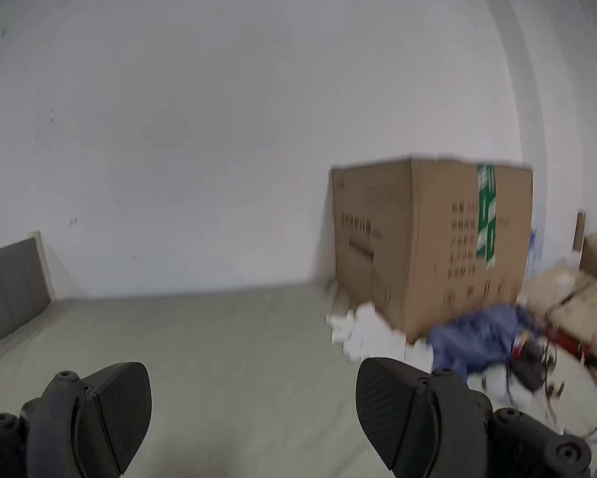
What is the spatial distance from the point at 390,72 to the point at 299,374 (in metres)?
1.316

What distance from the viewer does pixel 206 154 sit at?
3.374 ft

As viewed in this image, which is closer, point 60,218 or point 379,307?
point 379,307

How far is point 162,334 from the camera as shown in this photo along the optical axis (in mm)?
748

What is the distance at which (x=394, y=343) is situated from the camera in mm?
613

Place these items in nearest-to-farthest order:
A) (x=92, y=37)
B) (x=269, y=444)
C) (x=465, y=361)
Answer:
(x=269, y=444)
(x=465, y=361)
(x=92, y=37)

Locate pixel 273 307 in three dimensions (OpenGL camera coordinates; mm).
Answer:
(-89, -253, -950)

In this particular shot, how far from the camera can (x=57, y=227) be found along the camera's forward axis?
0.938m

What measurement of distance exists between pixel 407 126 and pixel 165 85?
1.134m

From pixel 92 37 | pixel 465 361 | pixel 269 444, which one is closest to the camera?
pixel 269 444

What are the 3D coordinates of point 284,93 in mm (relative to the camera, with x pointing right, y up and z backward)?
(-42, 629, -1031)

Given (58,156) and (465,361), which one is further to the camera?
(58,156)

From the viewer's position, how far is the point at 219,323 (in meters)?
0.834

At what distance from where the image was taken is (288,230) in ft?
3.811

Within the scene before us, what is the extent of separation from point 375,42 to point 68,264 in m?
1.912

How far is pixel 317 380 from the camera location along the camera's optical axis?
0.570 m

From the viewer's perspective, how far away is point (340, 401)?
495mm

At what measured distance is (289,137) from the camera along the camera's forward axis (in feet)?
3.535

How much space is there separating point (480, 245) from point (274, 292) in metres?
0.790

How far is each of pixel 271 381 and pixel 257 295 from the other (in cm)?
52.2

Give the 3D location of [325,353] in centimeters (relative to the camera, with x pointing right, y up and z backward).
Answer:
(8.1, -30.8, -67.1)

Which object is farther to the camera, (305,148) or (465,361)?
(305,148)

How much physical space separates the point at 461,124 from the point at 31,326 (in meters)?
2.319
